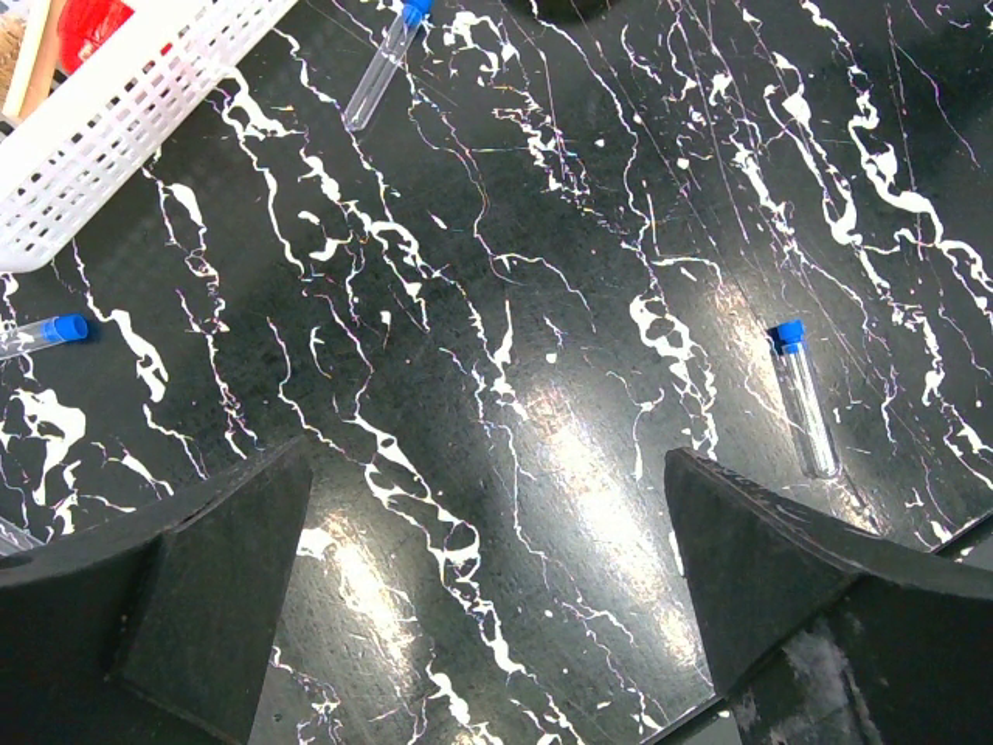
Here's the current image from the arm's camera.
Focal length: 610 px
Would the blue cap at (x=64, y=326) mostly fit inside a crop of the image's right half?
No
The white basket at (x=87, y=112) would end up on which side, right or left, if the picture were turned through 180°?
Right
